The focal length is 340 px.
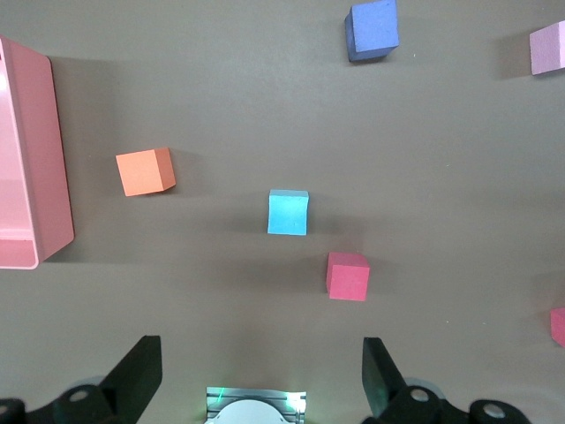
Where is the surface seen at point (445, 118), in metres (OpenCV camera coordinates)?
(0.252, -0.153, 0.535)

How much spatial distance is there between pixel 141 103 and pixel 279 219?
0.284 metres

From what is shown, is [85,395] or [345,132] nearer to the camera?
[85,395]

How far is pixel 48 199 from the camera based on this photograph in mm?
514

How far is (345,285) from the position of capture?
1.789 ft

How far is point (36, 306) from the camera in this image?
62.9 cm

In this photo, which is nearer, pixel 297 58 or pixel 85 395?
pixel 85 395

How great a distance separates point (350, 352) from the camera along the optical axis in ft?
2.103

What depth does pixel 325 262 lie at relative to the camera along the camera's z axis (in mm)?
598

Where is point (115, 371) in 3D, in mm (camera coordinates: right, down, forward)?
(-59, 54, 118)

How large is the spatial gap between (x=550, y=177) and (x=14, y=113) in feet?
2.618

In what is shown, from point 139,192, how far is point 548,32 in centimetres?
62.4

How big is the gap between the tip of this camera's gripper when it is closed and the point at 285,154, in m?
0.421

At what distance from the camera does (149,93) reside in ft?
1.745

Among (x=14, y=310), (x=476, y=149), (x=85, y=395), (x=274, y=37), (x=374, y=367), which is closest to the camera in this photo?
(x=85, y=395)

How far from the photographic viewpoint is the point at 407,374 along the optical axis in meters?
0.651

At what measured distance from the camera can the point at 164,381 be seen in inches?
26.14

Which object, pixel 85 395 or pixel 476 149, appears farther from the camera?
pixel 476 149

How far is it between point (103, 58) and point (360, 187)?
1.475ft

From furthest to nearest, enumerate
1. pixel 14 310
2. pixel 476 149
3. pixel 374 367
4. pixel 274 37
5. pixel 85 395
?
pixel 14 310 → pixel 476 149 → pixel 274 37 → pixel 374 367 → pixel 85 395

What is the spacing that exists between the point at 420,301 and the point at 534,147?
314 mm

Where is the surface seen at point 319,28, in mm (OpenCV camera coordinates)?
(50, -278, 506)

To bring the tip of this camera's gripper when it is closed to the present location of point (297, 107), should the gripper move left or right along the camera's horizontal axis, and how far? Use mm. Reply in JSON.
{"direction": "right", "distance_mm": 30}

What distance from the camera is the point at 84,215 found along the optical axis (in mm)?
583

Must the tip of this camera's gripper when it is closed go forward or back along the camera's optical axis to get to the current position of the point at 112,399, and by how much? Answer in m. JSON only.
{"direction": "back", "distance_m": 0.053}

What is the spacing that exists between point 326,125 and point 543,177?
366 millimetres

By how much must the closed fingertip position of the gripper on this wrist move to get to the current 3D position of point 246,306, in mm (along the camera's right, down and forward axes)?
(-60, 103, 456)
